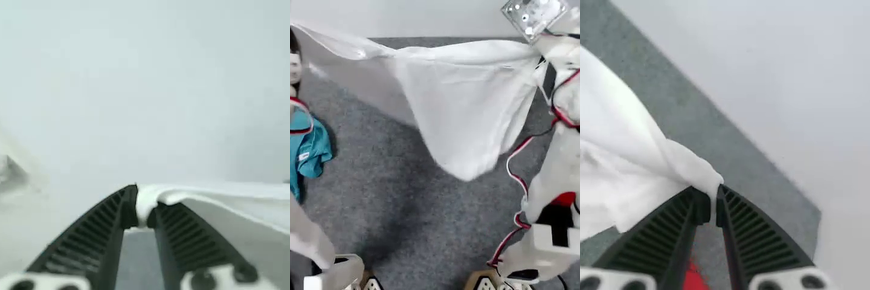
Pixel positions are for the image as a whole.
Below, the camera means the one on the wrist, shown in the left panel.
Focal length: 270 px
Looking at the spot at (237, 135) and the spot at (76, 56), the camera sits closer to the spot at (76, 56).
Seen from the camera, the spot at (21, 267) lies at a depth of 28.0 inches.
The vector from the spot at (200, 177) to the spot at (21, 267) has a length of 20.4 inches.
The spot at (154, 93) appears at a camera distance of 18.5 inches.
